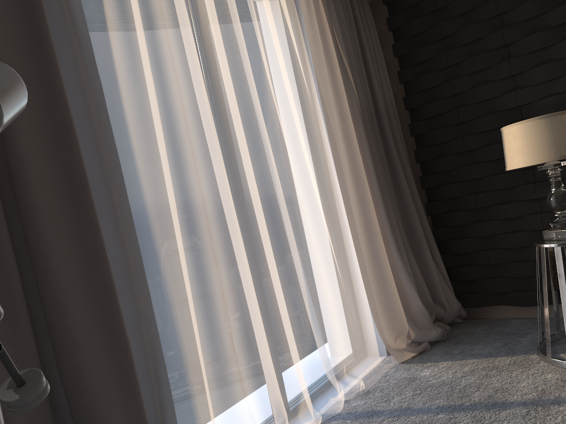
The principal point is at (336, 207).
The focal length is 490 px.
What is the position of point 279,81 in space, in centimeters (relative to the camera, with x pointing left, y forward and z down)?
(29, 254, -66)

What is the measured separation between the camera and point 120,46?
1.75m

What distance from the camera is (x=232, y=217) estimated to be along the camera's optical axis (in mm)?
1995

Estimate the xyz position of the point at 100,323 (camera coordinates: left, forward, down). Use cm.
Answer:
(65, 133, 32)

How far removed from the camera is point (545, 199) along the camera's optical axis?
308 cm

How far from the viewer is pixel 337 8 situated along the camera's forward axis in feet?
10.5

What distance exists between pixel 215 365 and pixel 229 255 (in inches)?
17.0

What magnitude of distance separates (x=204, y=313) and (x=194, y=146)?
0.67 m

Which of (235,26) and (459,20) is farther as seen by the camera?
(459,20)

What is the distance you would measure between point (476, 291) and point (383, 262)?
901 millimetres

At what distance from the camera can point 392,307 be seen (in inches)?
118

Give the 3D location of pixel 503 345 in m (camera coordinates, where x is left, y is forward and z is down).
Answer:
(-0.99, 2.88, 0.82)

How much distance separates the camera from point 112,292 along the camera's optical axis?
4.48ft

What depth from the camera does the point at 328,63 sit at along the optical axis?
298cm

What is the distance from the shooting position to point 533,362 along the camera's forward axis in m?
2.54

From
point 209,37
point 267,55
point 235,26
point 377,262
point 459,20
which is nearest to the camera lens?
point 209,37

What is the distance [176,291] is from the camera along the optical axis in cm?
173

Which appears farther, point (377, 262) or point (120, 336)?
point (377, 262)

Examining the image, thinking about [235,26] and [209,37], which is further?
[235,26]

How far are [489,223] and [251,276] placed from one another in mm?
1836

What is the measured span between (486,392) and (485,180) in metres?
1.49

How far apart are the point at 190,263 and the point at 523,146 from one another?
167 cm

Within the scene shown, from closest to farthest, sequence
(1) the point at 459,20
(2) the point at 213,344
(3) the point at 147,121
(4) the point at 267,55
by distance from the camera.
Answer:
(3) the point at 147,121 → (2) the point at 213,344 → (4) the point at 267,55 → (1) the point at 459,20
